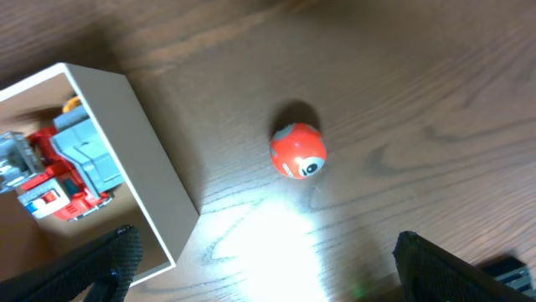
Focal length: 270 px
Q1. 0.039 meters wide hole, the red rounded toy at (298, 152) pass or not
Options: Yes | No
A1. No

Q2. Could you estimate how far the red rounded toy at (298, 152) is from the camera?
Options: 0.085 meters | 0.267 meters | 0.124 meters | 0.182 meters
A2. 0.267 meters

